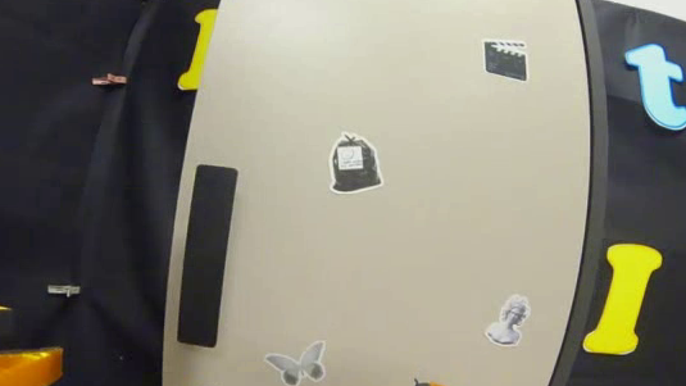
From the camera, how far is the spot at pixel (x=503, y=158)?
around 33.2 centimetres
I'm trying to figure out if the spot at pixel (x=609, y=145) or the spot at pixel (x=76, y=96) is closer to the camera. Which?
the spot at pixel (x=609, y=145)
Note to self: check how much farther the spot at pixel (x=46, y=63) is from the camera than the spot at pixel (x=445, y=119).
around 48.1 centimetres
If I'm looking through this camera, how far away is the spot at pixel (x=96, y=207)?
around 93.8 centimetres
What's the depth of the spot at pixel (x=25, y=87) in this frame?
around 76.7 centimetres
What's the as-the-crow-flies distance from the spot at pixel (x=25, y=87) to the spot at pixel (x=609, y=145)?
around 138.8 centimetres
